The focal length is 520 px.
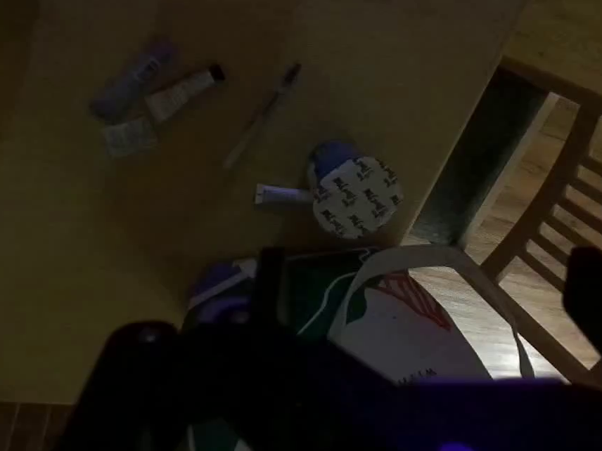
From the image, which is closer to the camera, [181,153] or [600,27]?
[181,153]

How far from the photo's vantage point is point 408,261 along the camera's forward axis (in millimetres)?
596

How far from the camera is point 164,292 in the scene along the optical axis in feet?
2.027

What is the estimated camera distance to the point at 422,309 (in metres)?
0.556

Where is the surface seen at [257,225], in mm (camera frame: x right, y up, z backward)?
(-50, 0, -607)

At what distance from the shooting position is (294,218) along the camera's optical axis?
0.614 m

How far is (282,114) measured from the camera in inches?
21.63

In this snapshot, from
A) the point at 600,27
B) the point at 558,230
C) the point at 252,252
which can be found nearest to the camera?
the point at 252,252

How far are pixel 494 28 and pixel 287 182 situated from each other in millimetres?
289

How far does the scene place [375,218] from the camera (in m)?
0.538

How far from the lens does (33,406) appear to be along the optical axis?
660 millimetres

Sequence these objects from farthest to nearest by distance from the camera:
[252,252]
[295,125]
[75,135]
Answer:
[252,252]
[295,125]
[75,135]

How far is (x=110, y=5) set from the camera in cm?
46.7

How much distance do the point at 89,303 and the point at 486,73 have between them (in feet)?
1.721

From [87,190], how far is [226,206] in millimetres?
141

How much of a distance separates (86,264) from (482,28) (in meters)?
0.506

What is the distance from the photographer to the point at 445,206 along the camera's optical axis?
1.194 meters

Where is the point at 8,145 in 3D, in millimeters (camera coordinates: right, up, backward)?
(-274, 75, -502)

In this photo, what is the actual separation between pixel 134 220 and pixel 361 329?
26.8 centimetres

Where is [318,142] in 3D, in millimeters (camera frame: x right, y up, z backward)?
(20, 93, -575)

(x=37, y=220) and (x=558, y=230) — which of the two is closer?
(x=37, y=220)

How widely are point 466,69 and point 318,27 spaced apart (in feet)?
0.601
